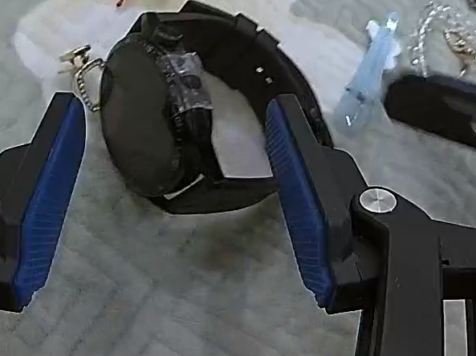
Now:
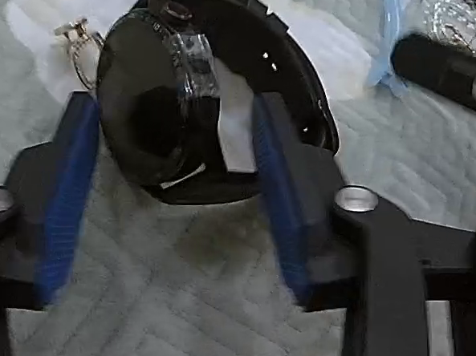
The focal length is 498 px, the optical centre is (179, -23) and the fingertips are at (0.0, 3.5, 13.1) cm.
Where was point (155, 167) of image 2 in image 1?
[157, 180]
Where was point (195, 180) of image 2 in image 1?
[194, 190]
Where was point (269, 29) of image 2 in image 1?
[261, 45]
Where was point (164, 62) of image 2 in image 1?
[158, 80]
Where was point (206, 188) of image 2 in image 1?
[205, 197]
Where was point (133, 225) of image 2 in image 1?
[136, 236]
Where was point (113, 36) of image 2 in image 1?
[112, 60]
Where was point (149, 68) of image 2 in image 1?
[146, 87]
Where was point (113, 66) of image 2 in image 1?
[115, 88]
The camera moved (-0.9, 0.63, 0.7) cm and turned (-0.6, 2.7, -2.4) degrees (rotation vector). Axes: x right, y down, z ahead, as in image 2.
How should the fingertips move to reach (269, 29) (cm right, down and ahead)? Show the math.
Match in image 1: (261, 45)
Lens distortion: small
Corrected for the turn = (261, 45) rotated by (0.6, -2.7, 2.4) degrees = (234, 42)
Shift in x = 234 - 269 = -35 px
Pixels from centre = 234 - 179 = 55 px
Depth = (focal length · move right - pixels from centre · move ahead) / shift = (498 · (-0.9) - 55 · 0.7) / (-35) = (-448.2 - 38.5) / (-35) = -486.7 / (-35) = 13.9 cm
Right of the camera = (x - centre x) · depth / focal length = (269 - 179) · 13.9 / 498 = 2.5 cm
Down from the camera = (y - centre y) · depth / focal length = (29 - (-23)) · 13.9 / 498 = 1.5 cm
From the fingertips = (right, down, depth) - fingertips = (2.5, 1.5, 13.9) - (0.0, 3.5, 13.1) = (2.5, -2.0, 0.8) cm
Would the fingertips close on that exact spot? maybe
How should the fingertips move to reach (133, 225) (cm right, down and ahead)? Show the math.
Match in image 1: (136, 236)
Lens distortion: large, but it mostly cancels out here
Corrected for the turn = (136, 236) rotated by (0.6, -2.7, 2.4) degrees = (102, 228)
Shift in x = 102 - 133 = -31 px
Pixels from centre = 102 - 179 = -77 px
Depth = (focal length · move right - pixels from centre · move ahead) / shift = (498 · (-0.9) - (-77) · 0.7) / (-31) = (-448.2 - (-53.9)) / (-31) = -394.3 / (-31) = 12.7 cm
Right of the camera ≈ -1.3 cm
Down from the camera ≈ 7.0 cm
From the fingertips = (right, down, depth) - fingertips = (-1.3, 7.0, 12.7) - (0.0, 3.5, 13.1) = (-1.3, 3.5, -0.4) cm
Would the fingertips close on that exact spot? no
